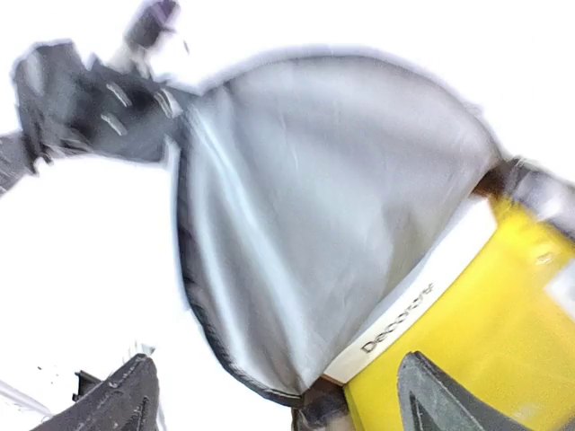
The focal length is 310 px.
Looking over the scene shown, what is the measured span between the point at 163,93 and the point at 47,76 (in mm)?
139

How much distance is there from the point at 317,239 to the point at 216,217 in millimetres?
69

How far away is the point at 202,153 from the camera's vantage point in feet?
0.638

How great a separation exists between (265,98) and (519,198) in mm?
297

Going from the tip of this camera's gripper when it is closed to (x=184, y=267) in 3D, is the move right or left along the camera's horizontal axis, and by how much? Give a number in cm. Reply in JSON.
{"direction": "left", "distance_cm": 6.7}

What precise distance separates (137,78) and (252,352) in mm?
203

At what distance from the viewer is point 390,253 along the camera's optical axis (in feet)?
0.700

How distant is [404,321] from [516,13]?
15.84 inches

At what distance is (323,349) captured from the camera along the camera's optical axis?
0.676ft

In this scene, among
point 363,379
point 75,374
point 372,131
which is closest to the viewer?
point 372,131

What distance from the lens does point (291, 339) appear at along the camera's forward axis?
0.676 ft

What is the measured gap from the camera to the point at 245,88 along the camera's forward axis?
0.673 ft

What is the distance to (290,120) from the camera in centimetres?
21.5

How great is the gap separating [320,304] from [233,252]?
0.069 m

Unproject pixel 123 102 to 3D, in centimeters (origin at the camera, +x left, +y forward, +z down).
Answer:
(10.9, 18.6, -7.8)

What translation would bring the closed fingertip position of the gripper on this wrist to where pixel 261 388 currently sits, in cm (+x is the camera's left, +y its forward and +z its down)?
(1.6, 10.3, 7.2)

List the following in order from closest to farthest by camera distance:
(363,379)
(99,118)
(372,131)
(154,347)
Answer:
(99,118) < (372,131) < (363,379) < (154,347)

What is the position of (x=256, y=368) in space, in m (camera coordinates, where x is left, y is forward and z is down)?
(0.017, 0.197, 0.106)

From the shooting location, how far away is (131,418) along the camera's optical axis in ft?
0.249

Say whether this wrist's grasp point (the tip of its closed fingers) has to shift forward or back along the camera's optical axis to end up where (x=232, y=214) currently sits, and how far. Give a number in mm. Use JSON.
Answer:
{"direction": "forward", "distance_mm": 106}

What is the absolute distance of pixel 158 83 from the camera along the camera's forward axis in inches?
7.19

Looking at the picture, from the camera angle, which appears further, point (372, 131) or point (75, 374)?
point (75, 374)

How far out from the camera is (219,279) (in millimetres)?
198

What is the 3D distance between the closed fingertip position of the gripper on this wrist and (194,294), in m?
0.120

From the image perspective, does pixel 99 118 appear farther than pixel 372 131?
No

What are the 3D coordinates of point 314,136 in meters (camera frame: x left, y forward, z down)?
(-0.024, 0.217, -0.057)

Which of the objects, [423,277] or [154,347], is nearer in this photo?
[423,277]
